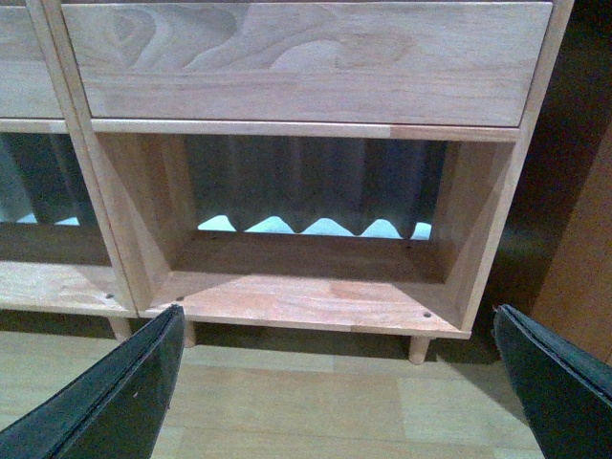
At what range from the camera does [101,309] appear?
711 millimetres

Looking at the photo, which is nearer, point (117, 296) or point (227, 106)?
point (227, 106)

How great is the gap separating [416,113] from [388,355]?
20.62 inches

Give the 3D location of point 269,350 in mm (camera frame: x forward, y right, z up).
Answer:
(797, -78, -244)

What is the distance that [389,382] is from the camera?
725 millimetres

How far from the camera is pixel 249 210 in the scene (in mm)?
899

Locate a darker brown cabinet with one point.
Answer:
(574, 191)

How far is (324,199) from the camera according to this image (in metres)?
0.873

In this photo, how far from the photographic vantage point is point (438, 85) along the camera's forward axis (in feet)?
1.333

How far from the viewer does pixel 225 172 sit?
2.775 ft

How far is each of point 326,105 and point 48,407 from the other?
0.403 m

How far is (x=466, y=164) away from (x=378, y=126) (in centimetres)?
25.0

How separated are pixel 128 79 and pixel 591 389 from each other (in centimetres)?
49.0

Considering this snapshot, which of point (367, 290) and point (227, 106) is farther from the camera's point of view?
point (367, 290)

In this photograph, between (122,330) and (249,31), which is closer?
(249,31)

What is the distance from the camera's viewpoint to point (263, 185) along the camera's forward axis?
33.90 inches

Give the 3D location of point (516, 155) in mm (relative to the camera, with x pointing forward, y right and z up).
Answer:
(466, 259, 97)

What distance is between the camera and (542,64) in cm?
39.1
